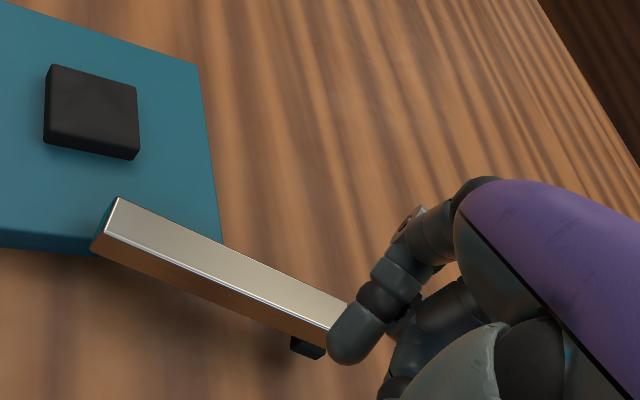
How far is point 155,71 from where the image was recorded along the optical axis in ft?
1.131

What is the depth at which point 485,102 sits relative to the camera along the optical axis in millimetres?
684

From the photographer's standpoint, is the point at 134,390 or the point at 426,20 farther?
the point at 426,20

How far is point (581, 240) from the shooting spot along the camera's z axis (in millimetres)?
87

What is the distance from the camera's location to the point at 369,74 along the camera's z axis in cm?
54.6

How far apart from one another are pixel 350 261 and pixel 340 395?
3.73 inches

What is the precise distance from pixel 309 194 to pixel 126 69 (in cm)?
14.3

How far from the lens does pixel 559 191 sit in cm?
10.8

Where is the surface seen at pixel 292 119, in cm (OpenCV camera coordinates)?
(-2.1, -6.1, 43.3)

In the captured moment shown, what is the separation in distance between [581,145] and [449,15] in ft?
0.865

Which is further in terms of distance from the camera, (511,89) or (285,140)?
(511,89)

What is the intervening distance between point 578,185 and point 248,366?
1.866 ft

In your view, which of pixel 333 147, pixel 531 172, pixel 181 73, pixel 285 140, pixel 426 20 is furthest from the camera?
pixel 426 20

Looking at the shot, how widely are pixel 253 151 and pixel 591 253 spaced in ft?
1.043

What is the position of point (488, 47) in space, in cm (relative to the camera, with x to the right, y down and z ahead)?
(23.5, -21.3, 80.1)

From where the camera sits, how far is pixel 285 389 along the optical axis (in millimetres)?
301

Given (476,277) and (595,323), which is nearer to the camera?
(595,323)

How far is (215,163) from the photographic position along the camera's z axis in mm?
359

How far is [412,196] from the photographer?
1.560 feet

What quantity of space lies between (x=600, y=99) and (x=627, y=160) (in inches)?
43.63

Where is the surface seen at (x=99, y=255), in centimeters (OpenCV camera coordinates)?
(-10.6, 2.7, 27.4)

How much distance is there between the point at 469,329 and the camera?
0.498ft

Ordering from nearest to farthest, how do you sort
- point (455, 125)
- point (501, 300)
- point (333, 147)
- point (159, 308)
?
point (501, 300) → point (159, 308) → point (333, 147) → point (455, 125)
